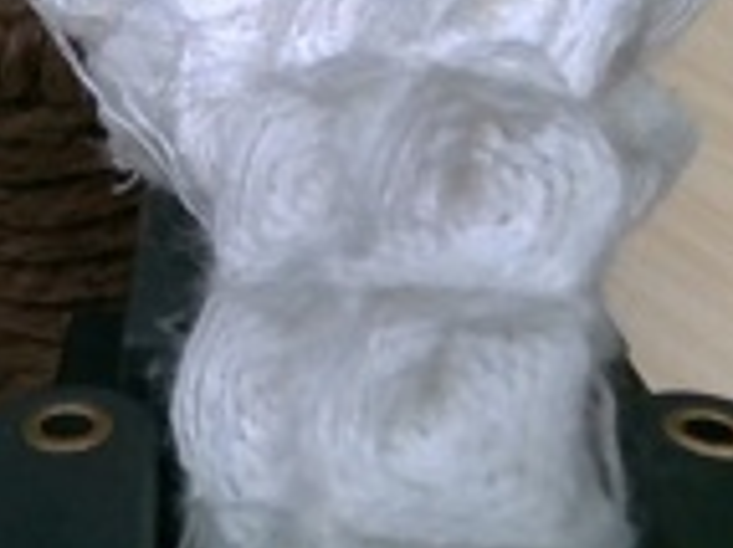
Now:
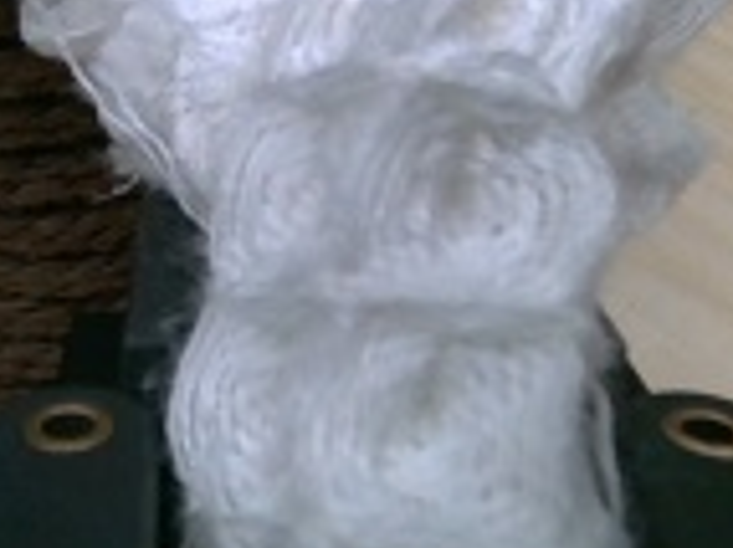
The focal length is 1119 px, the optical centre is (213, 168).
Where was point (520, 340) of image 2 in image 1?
moved
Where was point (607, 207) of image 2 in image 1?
moved
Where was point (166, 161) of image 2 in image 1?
on the gripper
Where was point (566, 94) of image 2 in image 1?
moved
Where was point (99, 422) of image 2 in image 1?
on the gripper
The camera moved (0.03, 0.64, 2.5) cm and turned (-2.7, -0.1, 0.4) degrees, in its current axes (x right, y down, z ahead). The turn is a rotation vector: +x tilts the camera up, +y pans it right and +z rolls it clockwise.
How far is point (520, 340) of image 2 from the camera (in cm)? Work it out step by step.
In image 1: it moved, so can't triangulate
Depth ~ 6.5 cm
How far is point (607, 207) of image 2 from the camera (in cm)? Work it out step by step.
In image 1: it moved, so can't triangulate
Depth ~ 6.8 cm
